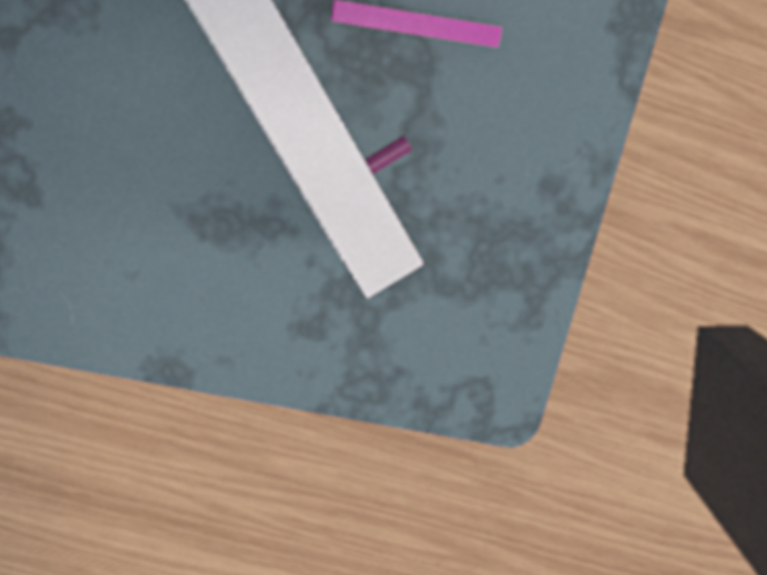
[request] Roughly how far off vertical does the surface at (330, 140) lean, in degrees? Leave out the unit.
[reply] 90
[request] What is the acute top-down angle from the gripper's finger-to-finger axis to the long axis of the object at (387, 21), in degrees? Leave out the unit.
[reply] 9
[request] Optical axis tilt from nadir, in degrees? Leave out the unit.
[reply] 17
